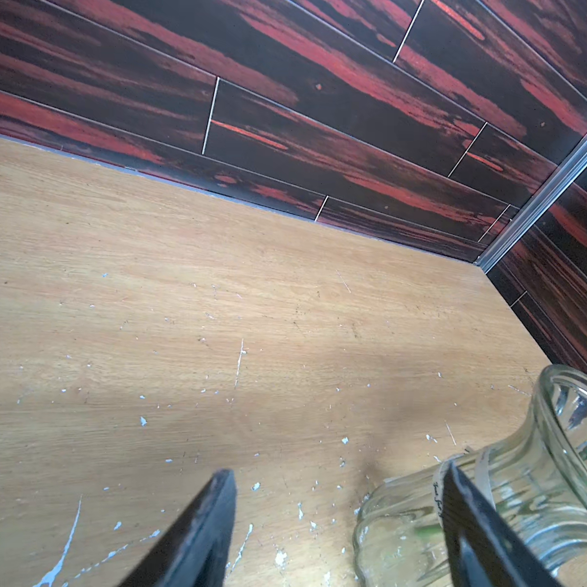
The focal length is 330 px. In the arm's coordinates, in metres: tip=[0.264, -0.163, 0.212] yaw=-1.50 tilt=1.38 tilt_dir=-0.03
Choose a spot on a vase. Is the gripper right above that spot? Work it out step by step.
Vase: pixel (562, 510)
Where the gripper would land: below the image
Gap right in the image ~ 0.128 m
Gap up in the image ~ 0.018 m
Image right, in the arm's axes = (cos(yaw), sin(yaw)) = (cos(-1.50), sin(-1.50)) = (0.071, -0.997)
Image up, in the arm's axes = (-sin(yaw), cos(yaw)) = (0.997, 0.071)
Move = gap right * image right + gap up * image up = 0.128 * (0.071, -0.997) + 0.018 * (0.997, 0.071) = (0.027, -0.126) m
Goal = tip + move = (0.264, -0.163) + (0.027, -0.126) = (0.291, -0.289) m
Distance to move = sqrt(0.027**2 + (-0.126)**2) = 0.129 m
Lined up (within 0.02 m)? 0.129 >= 0.02, so no
